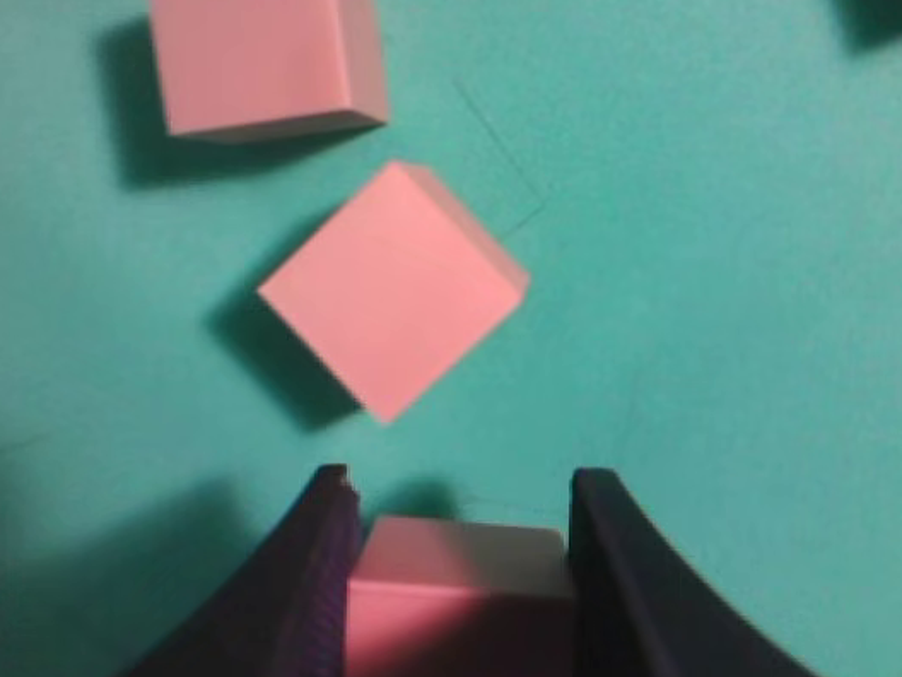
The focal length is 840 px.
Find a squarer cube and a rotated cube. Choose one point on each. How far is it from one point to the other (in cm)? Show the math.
Squarer cube: at (265, 23), depth ≈ 12.7 cm
Rotated cube: at (393, 289), depth ≈ 12.8 cm
Offset across the image ≈ 4.5 cm
Depth offset = 12.8 - 12.7 = 0.1 cm
Distance = √(offset across the image² + depth offset²) = √(4.5² + 0.1²) = 4.5 cm
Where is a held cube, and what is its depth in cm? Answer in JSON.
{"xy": [458, 616], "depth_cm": 9.7}
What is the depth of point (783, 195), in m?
0.150
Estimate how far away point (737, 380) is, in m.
0.154
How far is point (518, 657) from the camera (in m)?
0.098
